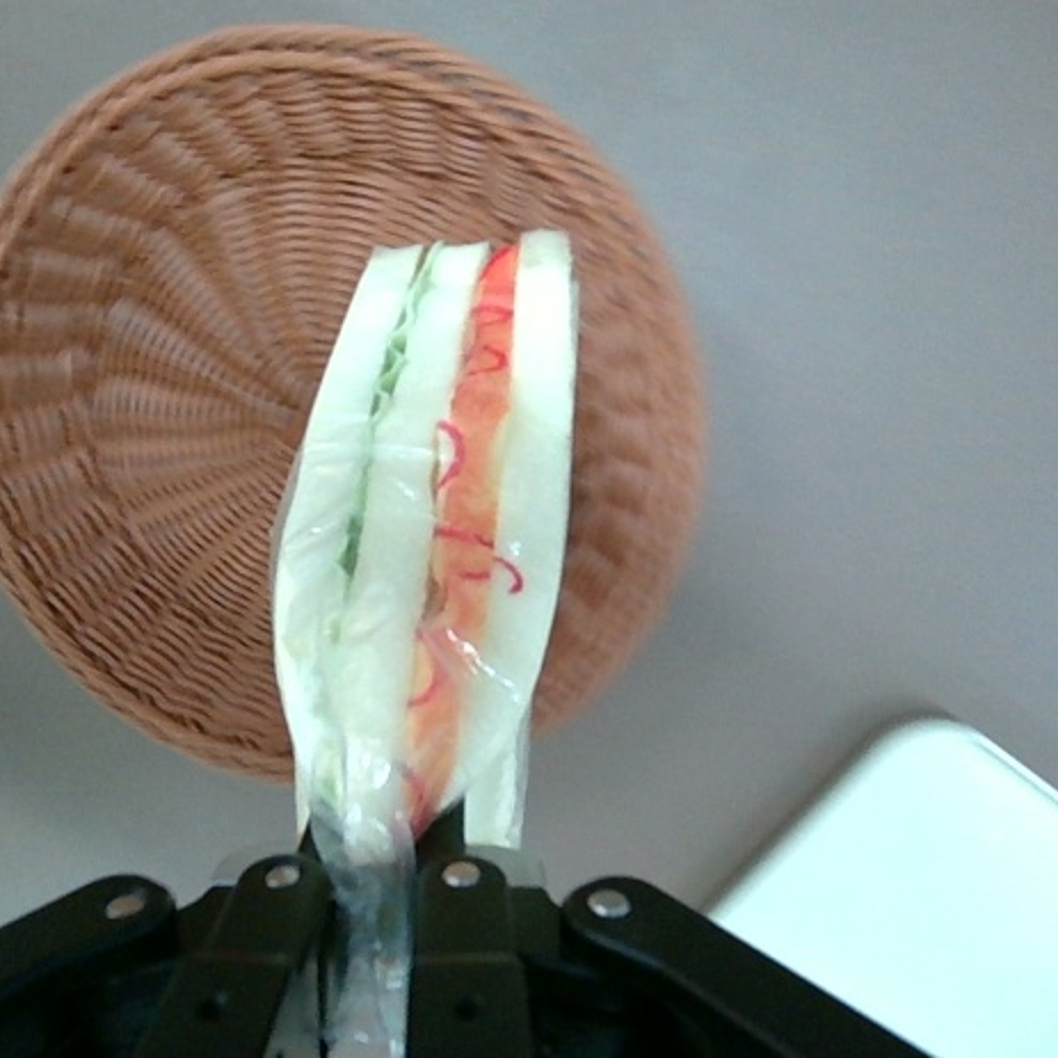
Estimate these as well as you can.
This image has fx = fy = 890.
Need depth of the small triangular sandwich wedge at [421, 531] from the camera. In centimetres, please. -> About 14.7 cm.
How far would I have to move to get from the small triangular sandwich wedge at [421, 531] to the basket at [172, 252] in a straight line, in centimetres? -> About 27.0 cm.
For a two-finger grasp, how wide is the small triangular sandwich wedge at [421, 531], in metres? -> About 0.048 m.
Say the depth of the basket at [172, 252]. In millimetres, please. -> About 365 mm.
